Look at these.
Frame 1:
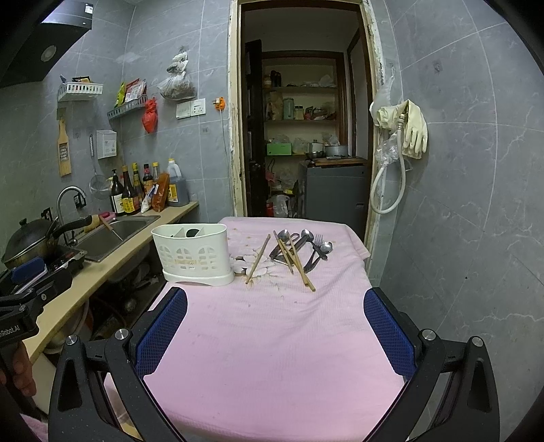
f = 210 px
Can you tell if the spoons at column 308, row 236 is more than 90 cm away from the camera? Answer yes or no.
No

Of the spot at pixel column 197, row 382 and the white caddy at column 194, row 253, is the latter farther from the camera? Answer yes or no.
Yes

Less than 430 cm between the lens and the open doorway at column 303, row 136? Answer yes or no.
Yes

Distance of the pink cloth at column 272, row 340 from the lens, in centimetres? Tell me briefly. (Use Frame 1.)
That's 32.1 cm.

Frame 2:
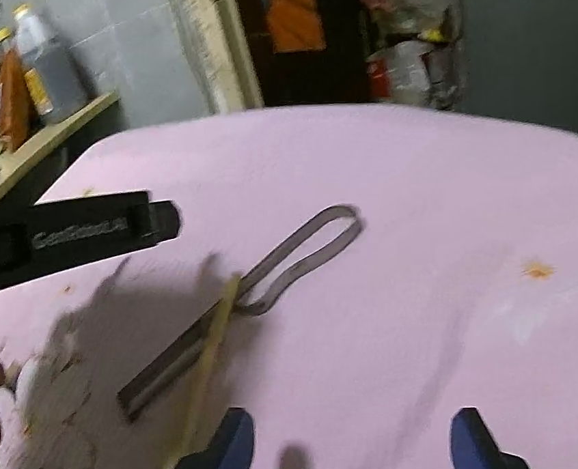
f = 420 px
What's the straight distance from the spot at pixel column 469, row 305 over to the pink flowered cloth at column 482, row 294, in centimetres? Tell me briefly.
My estimate is 0.9 cm.

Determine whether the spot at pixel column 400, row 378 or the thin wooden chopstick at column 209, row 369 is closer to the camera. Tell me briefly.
That's the spot at pixel column 400, row 378.

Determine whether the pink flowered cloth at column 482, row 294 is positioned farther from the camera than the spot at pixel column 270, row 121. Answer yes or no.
No

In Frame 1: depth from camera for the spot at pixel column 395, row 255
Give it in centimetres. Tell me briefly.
The spot at pixel column 395, row 255 sits about 97.2 cm away.

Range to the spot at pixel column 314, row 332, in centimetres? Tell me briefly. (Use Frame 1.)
33.2 cm or so.

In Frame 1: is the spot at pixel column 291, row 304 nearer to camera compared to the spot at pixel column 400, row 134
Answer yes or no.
Yes

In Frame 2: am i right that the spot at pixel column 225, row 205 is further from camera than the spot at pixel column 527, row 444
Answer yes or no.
Yes

